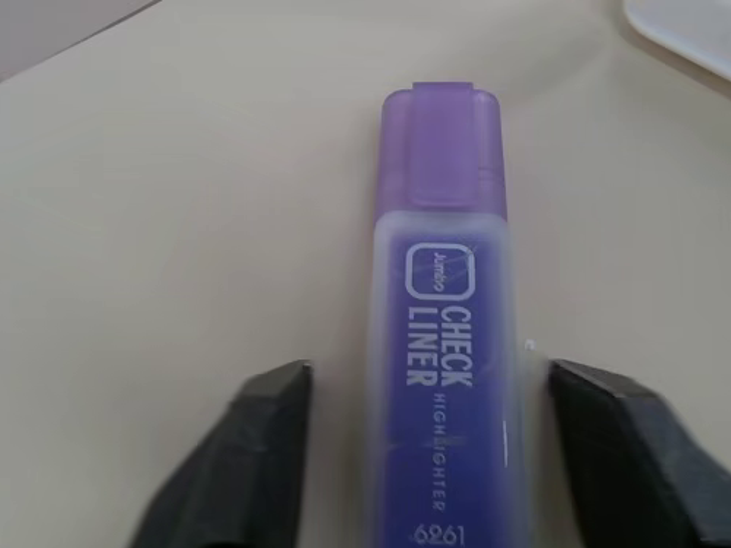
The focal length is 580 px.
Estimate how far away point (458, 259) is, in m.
0.103
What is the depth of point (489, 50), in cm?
15.3
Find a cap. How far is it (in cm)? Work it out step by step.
Location: (445, 139)
Endpoints: (378, 149), (501, 150)
Apparent size = √((501 − 378)² + (150 − 149)²) = 123 px
Actual size ≈ 2.5 cm
Distance from the camera = focal length × actual size / apparent size = 580 × 2.5 / 123 = 11.8 cm
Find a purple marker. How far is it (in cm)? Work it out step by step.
Location: (448, 439)
Endpoints: (368, 384), (514, 382)
Apparent size = √((514 − 368)² + (384 − 382)²) = 146 px
Actual size ≈ 2.4 cm
Distance from the camera = focal length × actual size / apparent size = 580 × 2.4 / 146 = 9.5 cm
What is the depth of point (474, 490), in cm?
8.5
